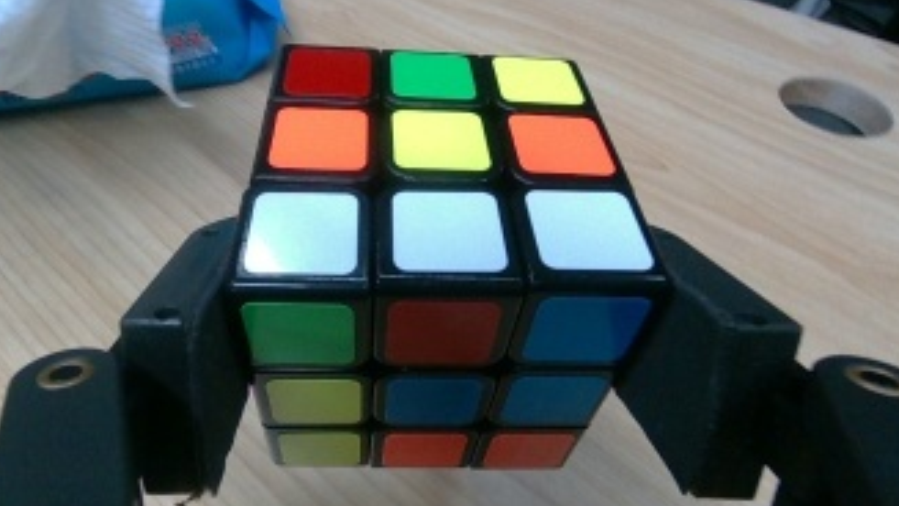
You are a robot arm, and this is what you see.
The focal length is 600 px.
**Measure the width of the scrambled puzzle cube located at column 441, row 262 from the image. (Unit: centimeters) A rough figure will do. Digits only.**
5

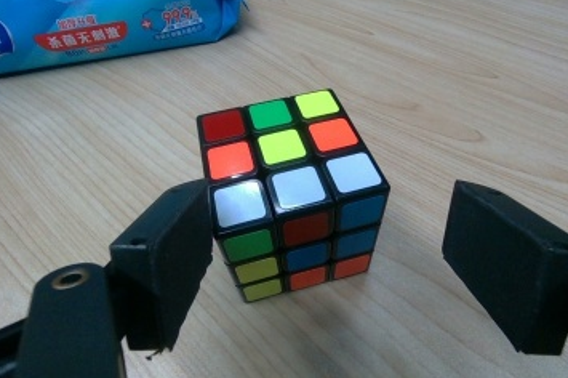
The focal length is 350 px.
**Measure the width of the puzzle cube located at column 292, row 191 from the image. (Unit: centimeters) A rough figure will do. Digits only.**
4

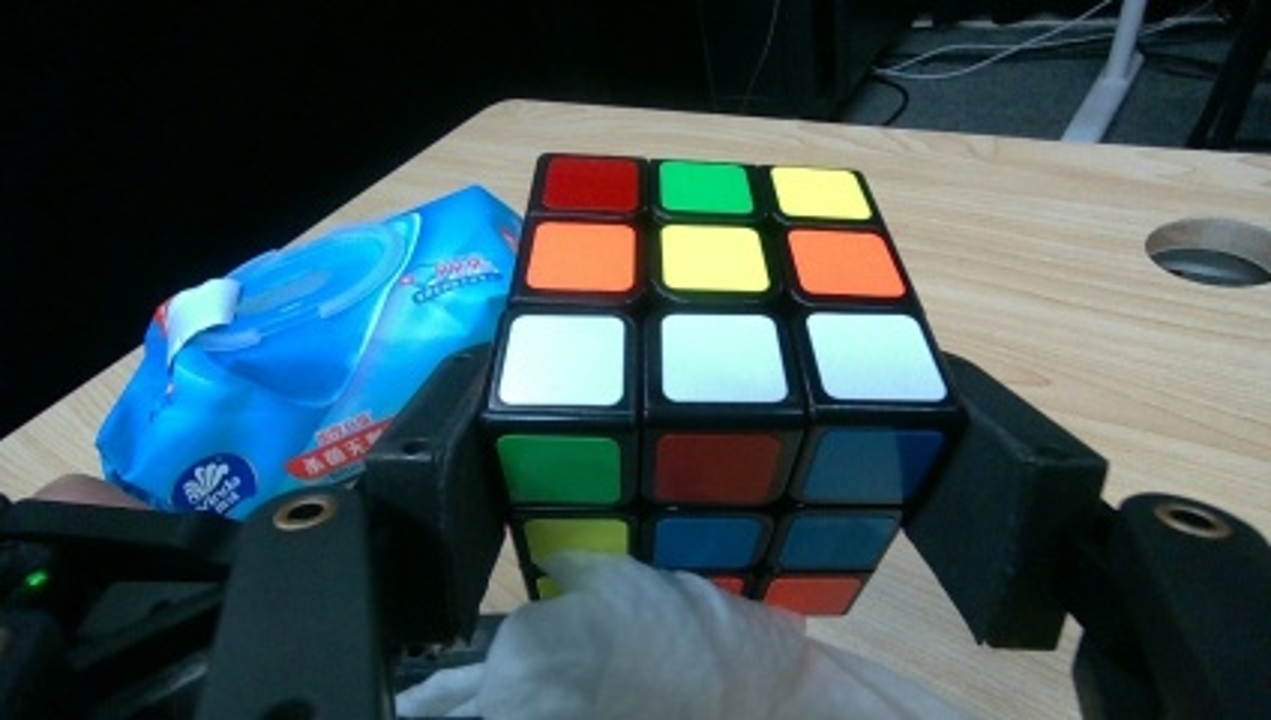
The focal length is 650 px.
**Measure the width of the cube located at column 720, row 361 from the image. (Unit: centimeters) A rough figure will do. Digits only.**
6

